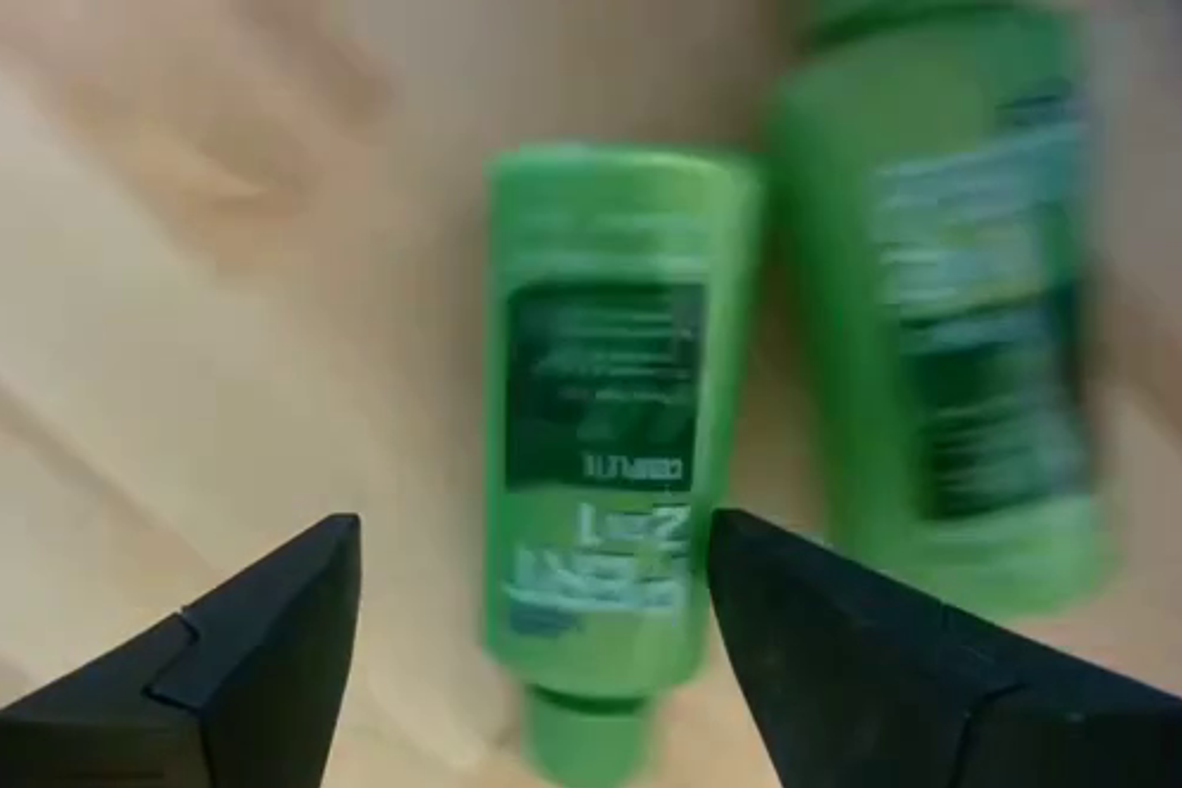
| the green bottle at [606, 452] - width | 33 mm |
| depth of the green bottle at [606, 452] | 104 mm |
